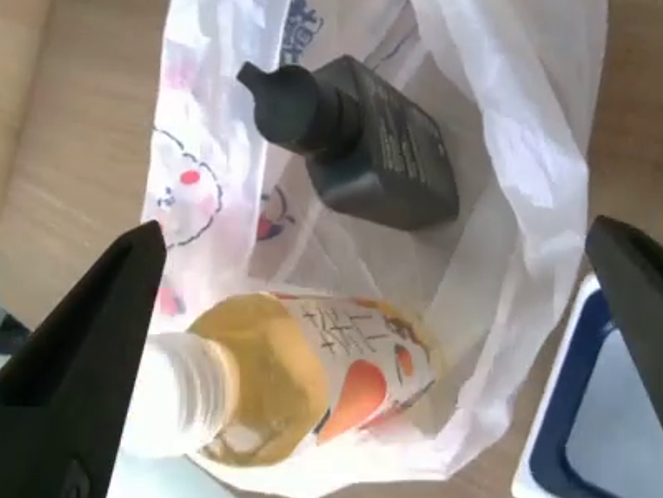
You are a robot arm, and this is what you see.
Camera-to-surface at 425,292 range?
303 millimeters
Tell me which of the surface at 253,358 and the surface at 485,414 is more distant from the lens.
The surface at 485,414
Roughly how far is the surface at 253,358 from the surface at 485,414 in the actual scene?
119 millimeters
which of the surface at 245,455 and the surface at 57,134 does the camera see from farther away
The surface at 57,134
Could you check if the surface at 240,189 is closer to the camera than 100 millimeters? Yes or no?
No
what is distance of the surface at 503,176 to the camera
236 millimeters
Measure the straight-line distance from the surface at 503,176 to the surface at 57,134.
461 millimeters
